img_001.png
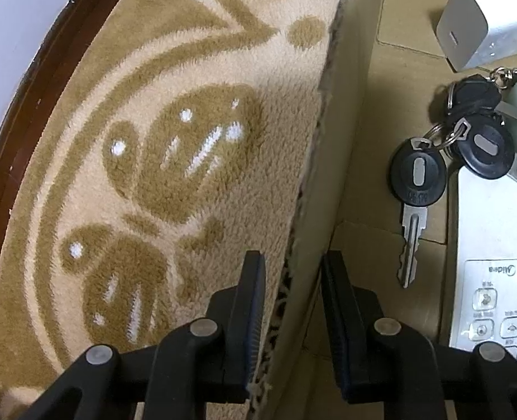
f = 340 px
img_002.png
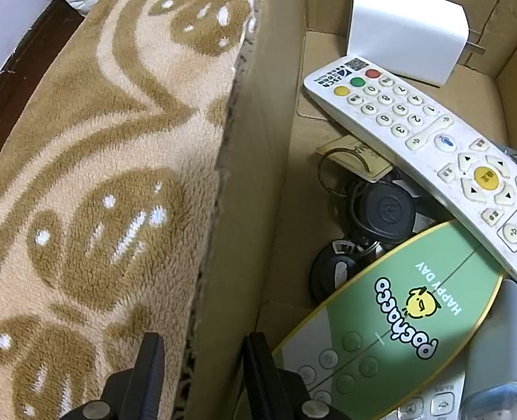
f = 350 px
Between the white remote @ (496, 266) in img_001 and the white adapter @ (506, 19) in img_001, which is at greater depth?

white remote

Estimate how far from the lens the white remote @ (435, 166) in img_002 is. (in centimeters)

13.0

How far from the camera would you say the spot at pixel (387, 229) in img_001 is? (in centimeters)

15.3

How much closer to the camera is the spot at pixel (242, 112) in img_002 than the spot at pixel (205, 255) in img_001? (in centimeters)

10.9

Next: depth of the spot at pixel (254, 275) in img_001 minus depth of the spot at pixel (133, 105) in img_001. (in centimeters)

-11.5

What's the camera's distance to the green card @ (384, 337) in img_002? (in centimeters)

12.7

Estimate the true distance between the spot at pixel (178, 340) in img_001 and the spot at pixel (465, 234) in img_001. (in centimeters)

12.5

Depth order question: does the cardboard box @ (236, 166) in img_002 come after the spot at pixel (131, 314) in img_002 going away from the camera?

No

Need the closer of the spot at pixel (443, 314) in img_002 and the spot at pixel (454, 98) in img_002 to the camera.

spot at pixel (443, 314) in img_002

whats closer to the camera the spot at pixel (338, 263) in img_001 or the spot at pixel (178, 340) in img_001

spot at pixel (178, 340) in img_001

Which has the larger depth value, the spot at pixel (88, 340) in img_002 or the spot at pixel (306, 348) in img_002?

spot at pixel (88, 340) in img_002

